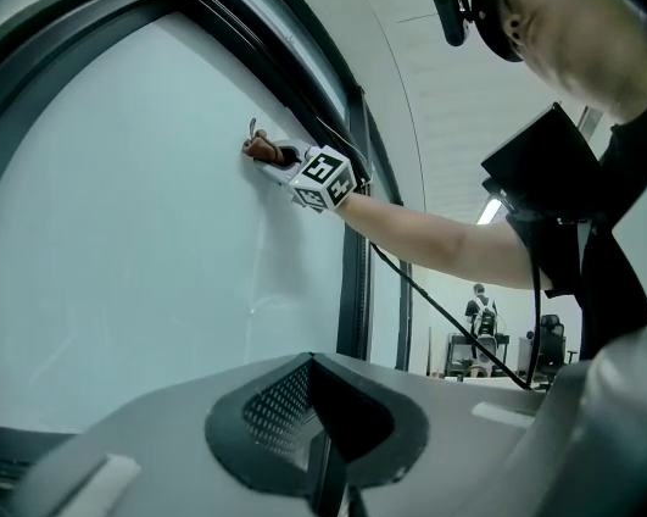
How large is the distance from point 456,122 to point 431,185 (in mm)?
980

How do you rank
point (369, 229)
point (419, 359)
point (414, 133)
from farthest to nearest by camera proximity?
1. point (419, 359)
2. point (414, 133)
3. point (369, 229)

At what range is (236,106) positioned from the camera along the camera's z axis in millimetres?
312

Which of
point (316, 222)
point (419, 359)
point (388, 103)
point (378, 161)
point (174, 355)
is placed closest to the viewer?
point (174, 355)

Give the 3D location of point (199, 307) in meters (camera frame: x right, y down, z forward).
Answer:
(-0.188, 0.075, 0.240)

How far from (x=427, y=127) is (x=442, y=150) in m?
0.39

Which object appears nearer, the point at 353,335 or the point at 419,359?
the point at 353,335

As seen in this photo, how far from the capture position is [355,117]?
0.98 m

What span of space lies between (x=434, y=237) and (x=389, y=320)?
1306 millimetres

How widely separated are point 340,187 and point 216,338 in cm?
31.5

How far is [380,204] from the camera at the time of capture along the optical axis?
13.10 inches

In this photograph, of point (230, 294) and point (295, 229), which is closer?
point (230, 294)

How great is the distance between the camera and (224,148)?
0.29 m

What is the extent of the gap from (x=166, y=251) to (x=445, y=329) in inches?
141.32

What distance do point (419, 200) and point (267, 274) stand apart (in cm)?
276.7

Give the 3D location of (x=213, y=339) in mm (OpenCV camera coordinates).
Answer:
(-176, 131, 252)

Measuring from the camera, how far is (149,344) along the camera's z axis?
169 mm

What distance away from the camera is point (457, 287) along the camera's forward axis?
292.6cm

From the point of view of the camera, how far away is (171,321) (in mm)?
200

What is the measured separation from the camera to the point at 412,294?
9.801 ft

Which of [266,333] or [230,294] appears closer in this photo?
[230,294]

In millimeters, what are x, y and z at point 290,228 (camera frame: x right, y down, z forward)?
(-81, -74, 446)

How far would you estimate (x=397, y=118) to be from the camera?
4.393ft
